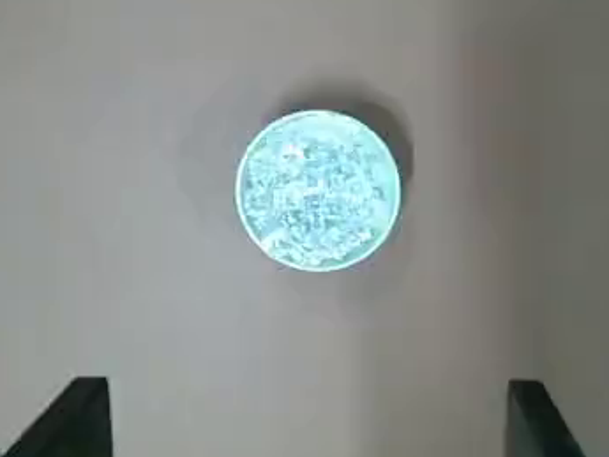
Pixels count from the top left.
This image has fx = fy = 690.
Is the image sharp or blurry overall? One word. Blurry
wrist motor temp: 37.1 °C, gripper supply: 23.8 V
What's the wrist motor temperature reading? The wrist motor temperature reads 37.1 °C.
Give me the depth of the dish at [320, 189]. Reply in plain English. The z-distance from the camera to the dish at [320, 189] is 0.582 meters.
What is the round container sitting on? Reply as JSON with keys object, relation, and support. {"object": "round container", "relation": "on", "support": "plain grey surface"}
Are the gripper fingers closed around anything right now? No, they're apart and empty.
